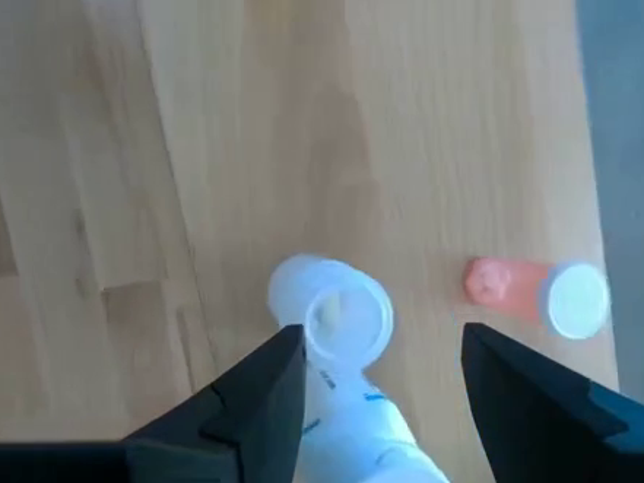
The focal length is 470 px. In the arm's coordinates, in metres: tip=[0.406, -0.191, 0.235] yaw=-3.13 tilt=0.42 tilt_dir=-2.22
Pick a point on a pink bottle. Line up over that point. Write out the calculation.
Pink bottle: pixel (529, 291)
Going straight down, the gripper lands at: (351, 321)
Offset right in the image: about 0.072 m
Offset up in the image: about 0.006 m
Image right, in the arm's axes = (cos(yaw), sin(yaw)) = (cos(-3.13), sin(-3.13)) = (-1.000, -0.012)
Image up, in the arm's axes = (-sin(yaw), cos(yaw)) = (0.012, -1.000)
Move = offset right * image right + offset up * image up = 0.072 * (-1.000, -0.012) + 0.006 * (0.012, -1.000) = (-0.072, -0.007) m
New position = tip + move = (0.406, -0.191) + (-0.072, -0.007) = (0.334, -0.198) m
Distance to move = sqrt((-0.072)^2 + (-0.007)^2) = 0.072 m
Lined up to begin with (within 0.02 m)? 0.072 >= 0.02, so no
